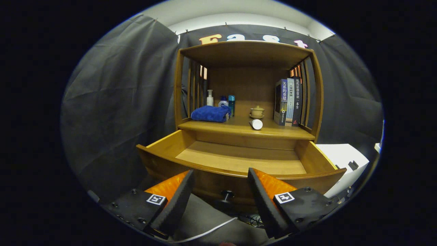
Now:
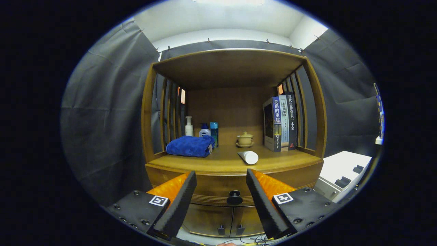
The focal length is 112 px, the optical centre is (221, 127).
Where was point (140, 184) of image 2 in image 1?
hidden
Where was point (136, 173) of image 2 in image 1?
hidden
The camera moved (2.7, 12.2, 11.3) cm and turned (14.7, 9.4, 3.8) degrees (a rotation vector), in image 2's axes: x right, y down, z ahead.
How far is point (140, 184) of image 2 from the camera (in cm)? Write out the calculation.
In image 1: hidden, so can't triangulate
Estimated depth ~ 63.5 cm
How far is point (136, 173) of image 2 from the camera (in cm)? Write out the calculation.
In image 1: hidden, so can't triangulate
Estimated depth ~ 63.8 cm
